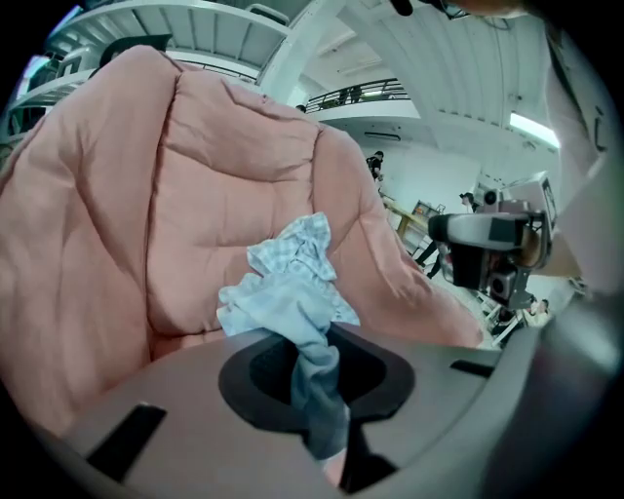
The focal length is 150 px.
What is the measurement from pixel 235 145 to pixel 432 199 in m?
4.153

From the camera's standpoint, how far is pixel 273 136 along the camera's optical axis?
0.263m

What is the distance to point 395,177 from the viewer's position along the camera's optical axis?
3.558 meters

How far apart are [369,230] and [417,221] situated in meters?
0.453

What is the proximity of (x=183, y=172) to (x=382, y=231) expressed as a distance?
42.0 centimetres

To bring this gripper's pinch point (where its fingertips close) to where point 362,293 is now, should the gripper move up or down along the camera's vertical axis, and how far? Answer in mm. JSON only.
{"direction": "down", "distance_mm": 44}

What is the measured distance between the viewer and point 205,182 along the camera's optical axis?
0.215 m

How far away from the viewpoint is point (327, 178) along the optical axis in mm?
370

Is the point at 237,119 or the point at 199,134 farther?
the point at 237,119

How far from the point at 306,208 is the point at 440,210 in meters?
3.896

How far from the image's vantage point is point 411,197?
3237 millimetres

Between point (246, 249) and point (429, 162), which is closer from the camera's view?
point (246, 249)

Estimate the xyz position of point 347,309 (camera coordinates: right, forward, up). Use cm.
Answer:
(7.7, 29.0, -12.8)

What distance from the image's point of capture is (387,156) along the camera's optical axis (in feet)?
12.100

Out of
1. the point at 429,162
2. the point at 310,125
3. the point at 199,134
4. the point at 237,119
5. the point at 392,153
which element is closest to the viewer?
the point at 199,134

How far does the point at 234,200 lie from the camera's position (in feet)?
0.845

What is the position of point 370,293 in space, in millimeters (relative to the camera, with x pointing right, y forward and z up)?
(125, 290, -96)

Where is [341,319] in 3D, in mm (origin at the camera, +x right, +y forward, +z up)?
(62, 275, -142)

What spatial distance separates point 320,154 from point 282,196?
17.8cm

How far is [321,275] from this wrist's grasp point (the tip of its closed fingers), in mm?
195

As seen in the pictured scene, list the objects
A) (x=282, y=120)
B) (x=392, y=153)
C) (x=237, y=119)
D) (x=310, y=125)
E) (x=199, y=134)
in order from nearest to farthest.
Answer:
(x=199, y=134), (x=237, y=119), (x=282, y=120), (x=310, y=125), (x=392, y=153)

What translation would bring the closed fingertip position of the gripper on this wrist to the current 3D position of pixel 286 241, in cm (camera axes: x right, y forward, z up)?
(-5.5, 16.9, 6.7)

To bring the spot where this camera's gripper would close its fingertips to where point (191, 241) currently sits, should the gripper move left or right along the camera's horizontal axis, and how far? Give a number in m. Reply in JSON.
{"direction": "left", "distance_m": 0.196}

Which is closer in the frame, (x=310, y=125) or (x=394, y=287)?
(x=394, y=287)

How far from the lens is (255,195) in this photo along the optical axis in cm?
29.0

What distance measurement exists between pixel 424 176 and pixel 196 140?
14.528ft

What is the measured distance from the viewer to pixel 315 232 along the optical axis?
0.311 m
